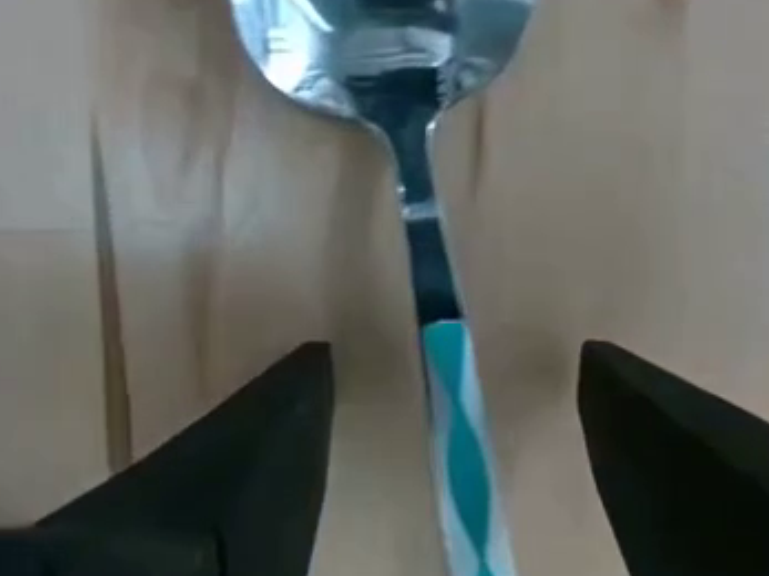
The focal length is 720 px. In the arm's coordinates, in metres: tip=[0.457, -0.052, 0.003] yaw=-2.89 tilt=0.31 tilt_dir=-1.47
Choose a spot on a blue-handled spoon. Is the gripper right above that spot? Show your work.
Blue-handled spoon: pixel (413, 196)
Spot straight below the gripper: (473, 376)
Error right in the picture ≈ -0.010 m
Error up in the picture ≈ 0.027 m
Picture right, in the arm's axes = (cos(yaw), sin(yaw)) = (cos(-2.89), sin(-2.89)) = (-0.969, -0.249)
Picture up, in the arm's axes = (-sin(yaw), cos(yaw)) = (0.249, -0.969)
Move = error right * picture right + error up * picture up = -0.010 * (-0.969, -0.249) + 0.027 * (0.249, -0.969) = (0.016, -0.024) m
New position = tip + move = (0.457, -0.052) + (0.016, -0.024) = (0.473, -0.076) m
Length of the move = sqrt(0.016^2 + (-0.024)^2) = 0.029 m
Lined up (within 0.02 m)? 0.029 >= 0.02, so no
